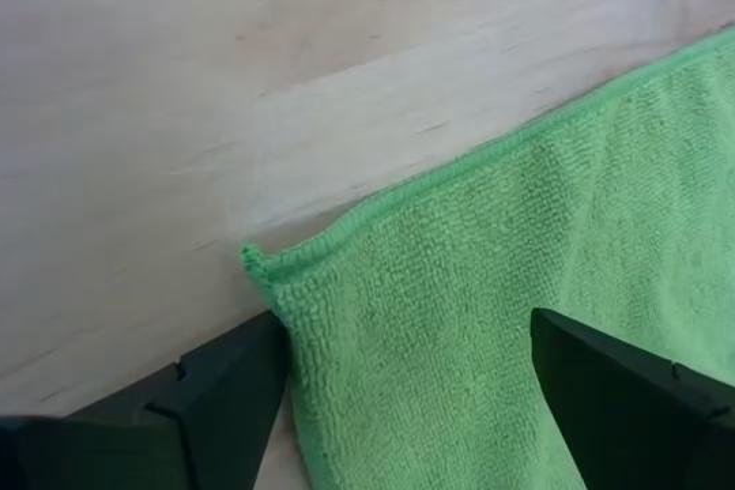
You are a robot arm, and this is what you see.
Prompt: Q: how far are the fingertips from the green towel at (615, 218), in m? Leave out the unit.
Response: 0.074

